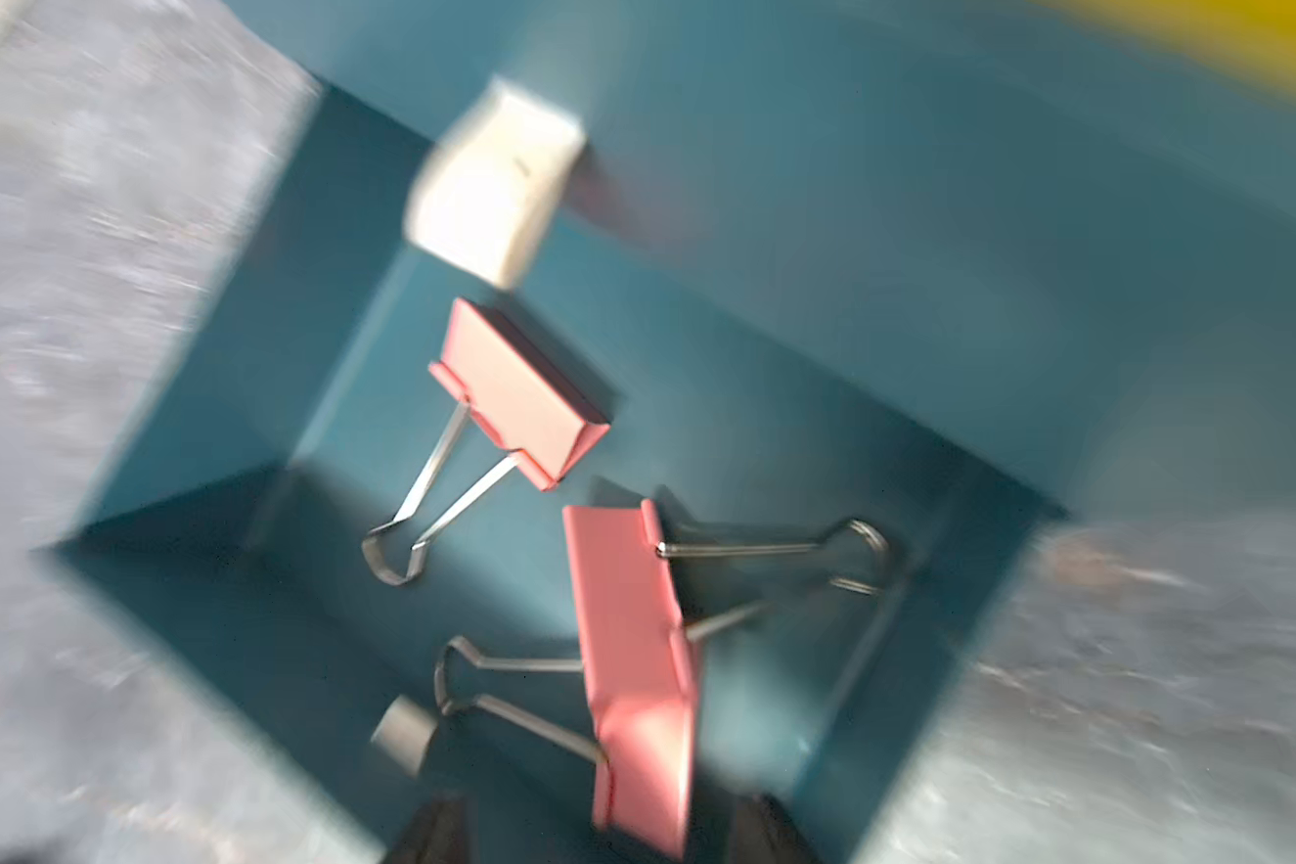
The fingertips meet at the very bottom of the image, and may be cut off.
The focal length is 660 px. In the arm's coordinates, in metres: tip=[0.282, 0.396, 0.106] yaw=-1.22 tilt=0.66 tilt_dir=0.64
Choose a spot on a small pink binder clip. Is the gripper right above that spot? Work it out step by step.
Small pink binder clip: pixel (513, 393)
Where the gripper would land: (651, 747)
Error right in the image ~ -0.042 m
Error up in the image ~ 0.084 m
Image right, in the arm's axes = (cos(yaw), sin(yaw)) = (cos(-1.22), sin(-1.22)) = (0.344, -0.939)
Image up, in the arm's axes = (-sin(yaw), cos(yaw)) = (0.939, 0.344)
Move = error right * image right + error up * image up = -0.042 * (0.344, -0.939) + 0.084 * (0.939, 0.344) = (0.064, 0.068) m
Goal = tip + move = (0.282, 0.396) + (0.064, 0.068) = (0.346, 0.464) m
Distance to move = sqrt(0.064**2 + 0.068**2) = 0.093 m
Lined up (within 0.02 m)? 0.093 >= 0.02, so no
